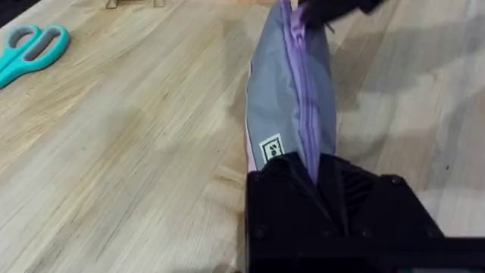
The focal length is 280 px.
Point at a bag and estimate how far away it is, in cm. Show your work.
Location: (290, 107)
Opposite edges: (246, 91), (333, 91)
Size in pixels = 333 - 246 = 87 px
True size ≈ 6.7 cm
Depth = focal length × true size / size in pixels = 280 × 6.7 / 87 = 21.6 cm
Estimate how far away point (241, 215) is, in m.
0.254
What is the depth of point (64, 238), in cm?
24.3
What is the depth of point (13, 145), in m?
0.286
